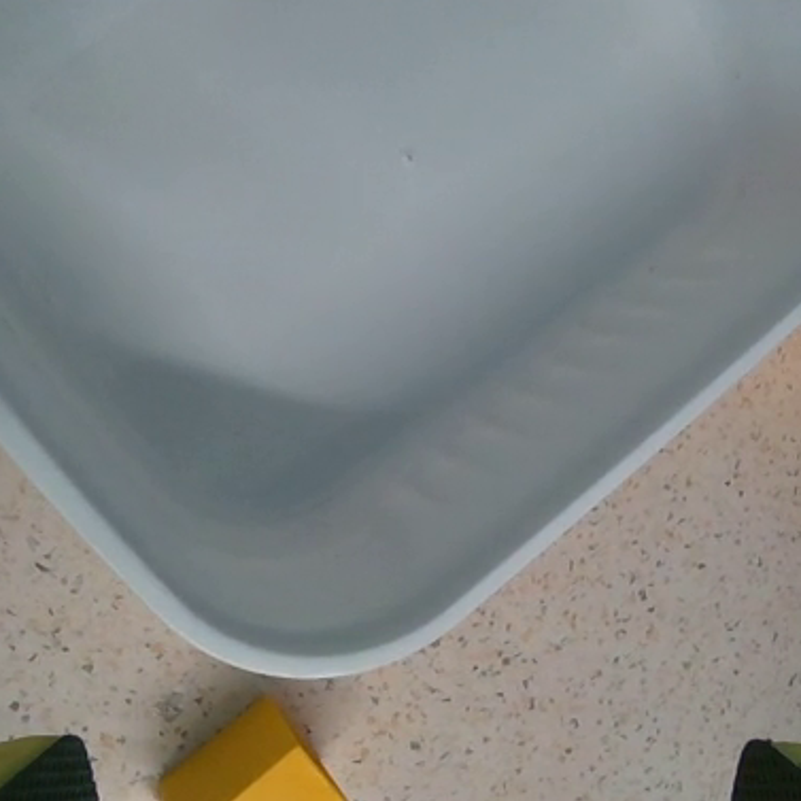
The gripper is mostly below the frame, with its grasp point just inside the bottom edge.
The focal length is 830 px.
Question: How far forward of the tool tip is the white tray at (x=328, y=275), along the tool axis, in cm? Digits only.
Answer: 15.5

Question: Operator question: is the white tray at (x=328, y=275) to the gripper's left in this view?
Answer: yes

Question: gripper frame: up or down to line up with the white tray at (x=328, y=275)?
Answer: up

